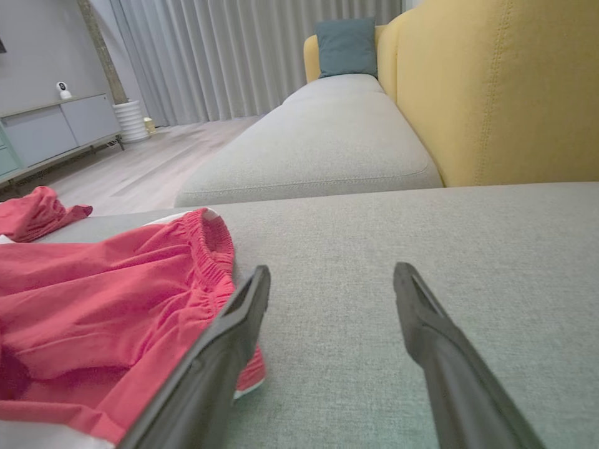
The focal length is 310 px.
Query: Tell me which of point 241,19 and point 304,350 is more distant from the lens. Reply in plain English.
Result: Of point 241,19 and point 304,350, the more distant from the viewpoint is point 241,19.
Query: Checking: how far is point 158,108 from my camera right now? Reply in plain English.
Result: Point 158,108 lies at roughly 3.924 m from the camera.
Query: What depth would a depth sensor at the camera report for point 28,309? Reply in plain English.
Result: The camera's distance to point 28,309 comes out to 0.199 m.
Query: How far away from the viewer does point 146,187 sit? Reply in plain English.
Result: Looking through the camera, point 146,187 is about 1.877 m away.
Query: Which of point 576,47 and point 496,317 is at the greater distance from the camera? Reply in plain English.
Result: Between point 576,47 and point 496,317, the greater distance from the camera belongs to point 576,47.
